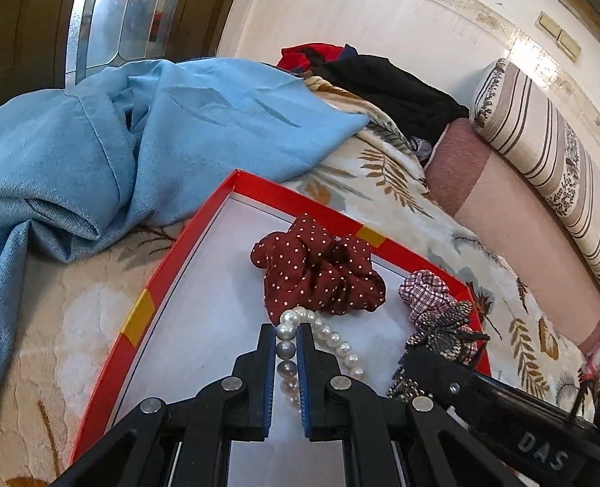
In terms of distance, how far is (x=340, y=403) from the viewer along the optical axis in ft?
0.22

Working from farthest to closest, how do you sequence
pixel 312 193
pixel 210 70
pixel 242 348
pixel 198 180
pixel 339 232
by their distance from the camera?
1. pixel 210 70
2. pixel 312 193
3. pixel 339 232
4. pixel 198 180
5. pixel 242 348

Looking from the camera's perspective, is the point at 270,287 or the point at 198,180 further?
the point at 198,180

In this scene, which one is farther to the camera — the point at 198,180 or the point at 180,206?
the point at 198,180

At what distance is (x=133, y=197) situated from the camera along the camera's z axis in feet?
0.48

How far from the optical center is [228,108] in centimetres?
32.4

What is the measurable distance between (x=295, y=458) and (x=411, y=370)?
0.08 meters

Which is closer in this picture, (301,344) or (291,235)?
(301,344)

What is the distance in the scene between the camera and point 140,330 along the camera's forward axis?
10.3 cm

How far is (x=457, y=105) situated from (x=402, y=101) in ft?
0.55

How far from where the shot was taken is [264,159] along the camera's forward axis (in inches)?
10.47

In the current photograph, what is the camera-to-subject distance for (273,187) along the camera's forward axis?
0.20 metres

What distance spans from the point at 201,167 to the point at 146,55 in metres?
0.79

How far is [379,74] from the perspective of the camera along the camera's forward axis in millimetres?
550

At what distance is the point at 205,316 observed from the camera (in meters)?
0.14

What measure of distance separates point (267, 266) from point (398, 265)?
138mm

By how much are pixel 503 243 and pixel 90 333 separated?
0.68 meters

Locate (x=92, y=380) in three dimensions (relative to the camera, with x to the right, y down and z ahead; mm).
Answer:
(-104, 67, 88)

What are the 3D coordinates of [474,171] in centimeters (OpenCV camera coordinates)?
(36.9, -15.7, 45.7)

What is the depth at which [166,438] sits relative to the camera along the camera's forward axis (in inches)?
2.07

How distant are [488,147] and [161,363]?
2.136ft

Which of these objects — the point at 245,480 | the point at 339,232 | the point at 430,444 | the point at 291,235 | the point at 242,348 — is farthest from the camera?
the point at 339,232

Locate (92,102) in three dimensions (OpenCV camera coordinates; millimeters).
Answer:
(-184, -134, 158)
